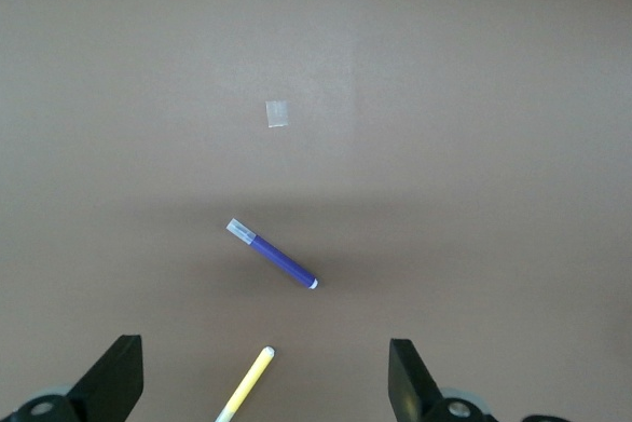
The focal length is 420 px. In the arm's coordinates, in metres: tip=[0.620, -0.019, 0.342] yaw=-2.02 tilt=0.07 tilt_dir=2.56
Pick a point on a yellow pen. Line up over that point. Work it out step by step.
Yellow pen: at (264, 357)
Going straight down, the gripper lands at: (287, 196)
Offset right in the picture: about -0.033 m
Offset up in the picture: about -0.203 m
Picture right, in the arm's axes = (cos(yaw), sin(yaw)) = (cos(-2.02), sin(-2.02)) = (-0.434, -0.901)
Picture up, in the arm's axes = (-sin(yaw), cos(yaw)) = (0.901, -0.434)
Move = offset right * picture right + offset up * picture up = -0.033 * (-0.434, -0.901) + (-0.203) * (0.901, -0.434) = (-0.169, 0.118) m
New position = tip + move = (0.620, -0.019) + (-0.169, 0.118) = (0.451, 0.099) m
Length of the move = sqrt((-0.169)^2 + 0.118^2) = 0.206 m
Already lined up (within 0.02 m)? 0.206 >= 0.02, so no
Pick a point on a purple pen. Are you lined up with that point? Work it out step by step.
Purple pen: at (236, 227)
Going straight down, the gripper lands at: (287, 196)
Offset right in the picture: about -0.064 m
Offset up in the picture: about -0.036 m
Picture right, in the arm's axes = (cos(yaw), sin(yaw)) = (cos(-2.02), sin(-2.02)) = (-0.434, -0.901)
Picture up, in the arm's axes = (-sin(yaw), cos(yaw)) = (0.901, -0.434)
Move = offset right * picture right + offset up * picture up = -0.064 * (-0.434, -0.901) + (-0.036) * (0.901, -0.434) = (-0.005, 0.073) m
New position = tip + move = (0.620, -0.019) + (-0.005, 0.073) = (0.615, 0.054) m
Length of the move = sqrt((-0.005)^2 + 0.073^2) = 0.073 m
Lined up (within 0.02 m)? 0.073 >= 0.02, so no
